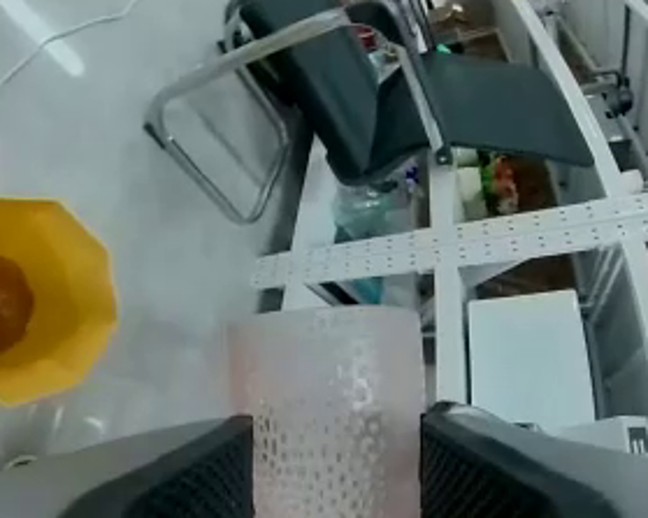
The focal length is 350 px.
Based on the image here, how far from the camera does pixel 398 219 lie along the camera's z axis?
1.203 m

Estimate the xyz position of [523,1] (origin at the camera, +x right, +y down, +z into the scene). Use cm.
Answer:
(82.2, -106.8, 112.1)

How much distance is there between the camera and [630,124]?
1.268m

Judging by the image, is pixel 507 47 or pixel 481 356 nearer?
pixel 481 356

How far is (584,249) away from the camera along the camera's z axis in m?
0.674

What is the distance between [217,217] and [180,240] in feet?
0.519

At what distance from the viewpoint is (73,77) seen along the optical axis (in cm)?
62.3

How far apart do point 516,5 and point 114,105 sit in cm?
150.8

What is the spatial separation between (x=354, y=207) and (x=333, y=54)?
572mm

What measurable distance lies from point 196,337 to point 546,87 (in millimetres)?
1220

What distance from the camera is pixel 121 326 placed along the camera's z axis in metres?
0.702

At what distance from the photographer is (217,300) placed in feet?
3.150

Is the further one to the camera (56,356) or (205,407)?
(205,407)

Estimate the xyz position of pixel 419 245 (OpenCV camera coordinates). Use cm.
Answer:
(24.3, -3.5, 87.6)

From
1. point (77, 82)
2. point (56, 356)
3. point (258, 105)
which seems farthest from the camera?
point (258, 105)

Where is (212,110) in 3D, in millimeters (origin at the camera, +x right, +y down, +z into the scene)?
(-351, -462, 1020)

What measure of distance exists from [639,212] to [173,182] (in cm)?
113.4

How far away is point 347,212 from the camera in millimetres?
1246

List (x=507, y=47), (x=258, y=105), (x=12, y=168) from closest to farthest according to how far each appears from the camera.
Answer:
1. (x=12, y=168)
2. (x=258, y=105)
3. (x=507, y=47)

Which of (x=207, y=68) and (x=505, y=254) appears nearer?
(x=207, y=68)

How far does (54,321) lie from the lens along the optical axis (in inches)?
19.02

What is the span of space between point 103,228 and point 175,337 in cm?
31.0

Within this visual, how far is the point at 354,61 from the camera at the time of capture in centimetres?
88.1
